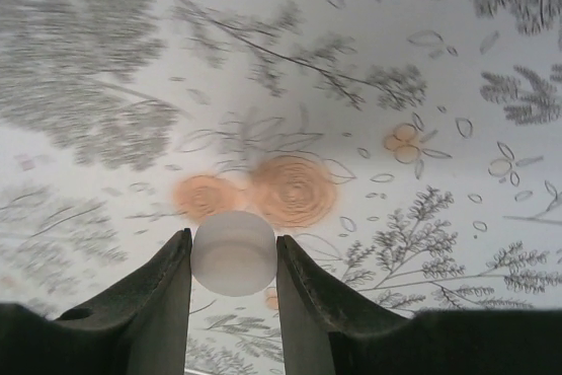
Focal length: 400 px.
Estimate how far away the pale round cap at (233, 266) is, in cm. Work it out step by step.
Actual size ≈ 3.0 cm
Endpoints: (233, 211), (233, 296)
Size in pixels = 296 - 211 = 85 px
Depth = focal length × actual size / size in pixels = 400 × 3.0 / 85 = 14.1 cm
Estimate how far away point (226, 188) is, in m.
0.187
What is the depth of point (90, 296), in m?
0.244
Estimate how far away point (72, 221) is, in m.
0.214
